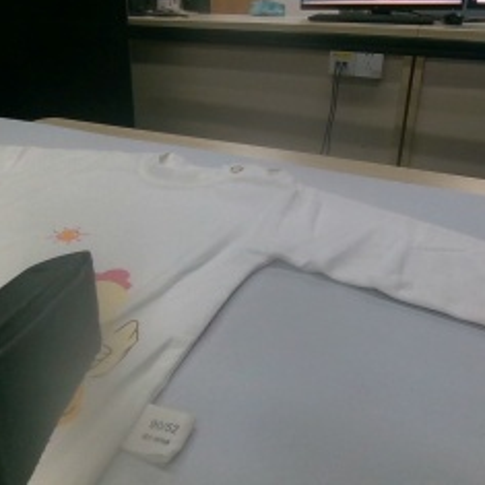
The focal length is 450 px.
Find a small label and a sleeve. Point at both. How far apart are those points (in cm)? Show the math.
Small label: pixel (155, 438), depth ≈ 18.0 cm
Sleeve: pixel (384, 252), depth ≈ 31.0 cm
Gap across the image ≈ 14.4 cm
Depth gap = 31.0 - 18.0 = 13.0 cm
Distance = √(gap across the image² + depth gap²) = √(14.4² + 13.0²) = 19.4 cm
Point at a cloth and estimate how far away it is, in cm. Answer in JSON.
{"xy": [180, 225], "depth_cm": 34.3}
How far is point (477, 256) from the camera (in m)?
0.306
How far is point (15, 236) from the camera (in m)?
0.326
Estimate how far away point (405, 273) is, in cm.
28.8
